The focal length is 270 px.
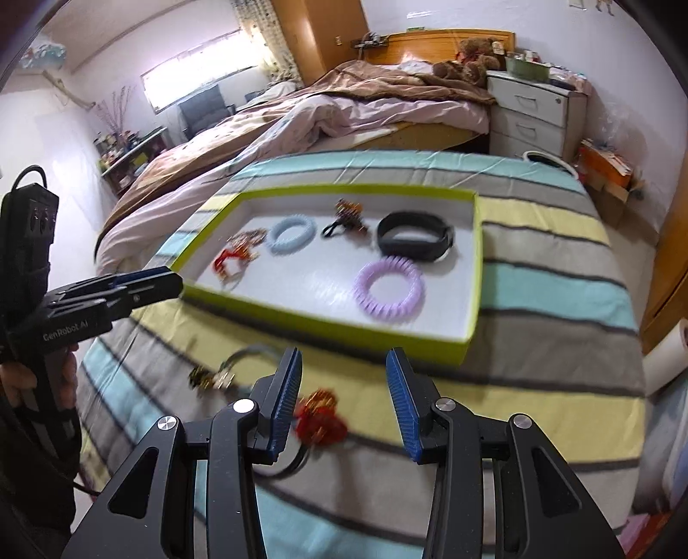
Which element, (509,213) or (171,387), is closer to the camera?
(171,387)

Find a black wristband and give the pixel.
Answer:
(415, 237)

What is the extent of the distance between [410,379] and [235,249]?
235 mm

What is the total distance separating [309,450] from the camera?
134 mm

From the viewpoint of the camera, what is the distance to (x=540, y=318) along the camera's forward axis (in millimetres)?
148

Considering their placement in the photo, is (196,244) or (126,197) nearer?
(196,244)

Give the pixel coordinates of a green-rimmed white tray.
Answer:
(471, 258)

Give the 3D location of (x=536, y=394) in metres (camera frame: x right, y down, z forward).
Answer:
(0.118, 0.065, 0.119)

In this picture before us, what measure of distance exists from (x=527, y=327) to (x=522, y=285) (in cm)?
3.8

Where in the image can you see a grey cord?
(224, 376)

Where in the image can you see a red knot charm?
[228, 260]

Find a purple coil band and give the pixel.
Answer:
(389, 290)

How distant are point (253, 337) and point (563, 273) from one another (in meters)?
0.261

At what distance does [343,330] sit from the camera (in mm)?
157

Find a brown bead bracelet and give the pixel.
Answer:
(348, 215)

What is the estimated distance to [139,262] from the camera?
0.627 m

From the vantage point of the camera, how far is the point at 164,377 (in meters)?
0.190

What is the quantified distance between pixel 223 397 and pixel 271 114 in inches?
54.80

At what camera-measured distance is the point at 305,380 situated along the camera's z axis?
0.167m

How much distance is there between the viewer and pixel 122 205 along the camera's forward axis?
66.0cm

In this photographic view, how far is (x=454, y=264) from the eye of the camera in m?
0.197

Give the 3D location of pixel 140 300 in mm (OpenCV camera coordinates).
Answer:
(-134, 8, 138)

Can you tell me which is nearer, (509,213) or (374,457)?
(374,457)
